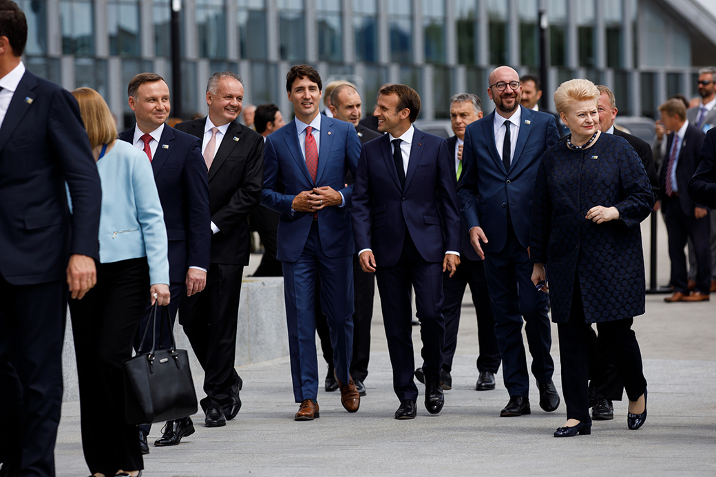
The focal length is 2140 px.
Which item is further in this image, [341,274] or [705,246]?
[705,246]

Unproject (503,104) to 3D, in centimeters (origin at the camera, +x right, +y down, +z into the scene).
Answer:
(96, -89, 1413)

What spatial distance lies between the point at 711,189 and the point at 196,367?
6.40m

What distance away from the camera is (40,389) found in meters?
9.24

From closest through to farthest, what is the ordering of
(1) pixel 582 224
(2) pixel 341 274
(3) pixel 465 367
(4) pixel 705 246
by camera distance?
(1) pixel 582 224
(2) pixel 341 274
(3) pixel 465 367
(4) pixel 705 246

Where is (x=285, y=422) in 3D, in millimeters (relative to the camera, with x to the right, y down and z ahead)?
(-468, 1184, 13766)

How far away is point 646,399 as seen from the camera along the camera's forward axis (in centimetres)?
1392

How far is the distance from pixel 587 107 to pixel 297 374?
289cm

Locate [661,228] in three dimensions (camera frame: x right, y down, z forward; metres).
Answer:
(7.26, -0.23, 51.12)

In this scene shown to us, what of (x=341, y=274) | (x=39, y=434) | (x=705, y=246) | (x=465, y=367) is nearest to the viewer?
(x=39, y=434)

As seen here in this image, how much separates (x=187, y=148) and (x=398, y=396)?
7.40 ft

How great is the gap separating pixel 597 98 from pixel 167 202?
2.63 meters

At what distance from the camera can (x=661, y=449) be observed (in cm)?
1138

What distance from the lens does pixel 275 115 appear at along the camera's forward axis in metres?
22.4

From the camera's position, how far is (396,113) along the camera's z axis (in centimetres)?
1416

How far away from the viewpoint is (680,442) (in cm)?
1170

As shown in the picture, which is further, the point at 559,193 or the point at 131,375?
the point at 559,193

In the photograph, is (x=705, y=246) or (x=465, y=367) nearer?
(x=465, y=367)

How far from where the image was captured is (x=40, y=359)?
9297 mm

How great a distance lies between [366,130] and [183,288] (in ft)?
16.0

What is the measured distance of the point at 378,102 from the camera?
1434cm

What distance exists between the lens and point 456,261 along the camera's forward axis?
543 inches

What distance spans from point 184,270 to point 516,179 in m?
2.46
